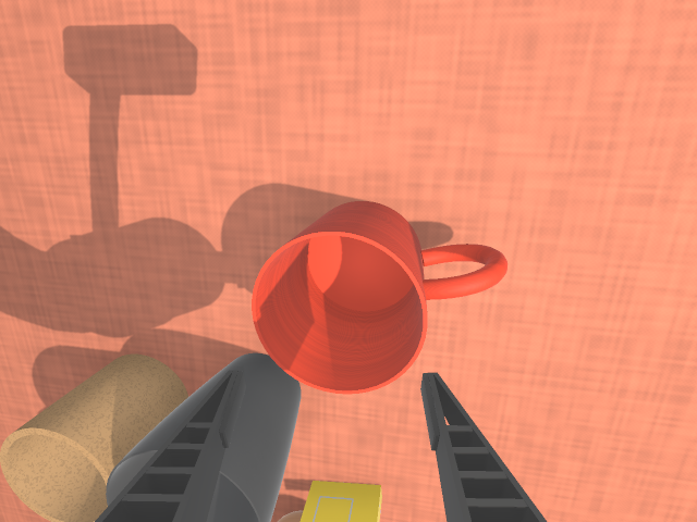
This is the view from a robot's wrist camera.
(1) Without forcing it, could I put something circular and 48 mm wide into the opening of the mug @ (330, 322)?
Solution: Yep
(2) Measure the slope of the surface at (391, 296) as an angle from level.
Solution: Roughly 1°
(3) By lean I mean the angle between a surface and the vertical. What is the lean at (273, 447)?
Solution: Roughly 6°
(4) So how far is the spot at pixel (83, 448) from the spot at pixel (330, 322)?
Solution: Roughly 167 mm
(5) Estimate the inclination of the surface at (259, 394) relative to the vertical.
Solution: Roughly 7°
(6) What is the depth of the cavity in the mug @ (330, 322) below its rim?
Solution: Roughly 86 mm
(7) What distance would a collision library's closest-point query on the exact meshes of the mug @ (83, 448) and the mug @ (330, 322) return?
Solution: Roughly 144 mm
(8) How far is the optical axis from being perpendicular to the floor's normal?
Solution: Roughly 69°
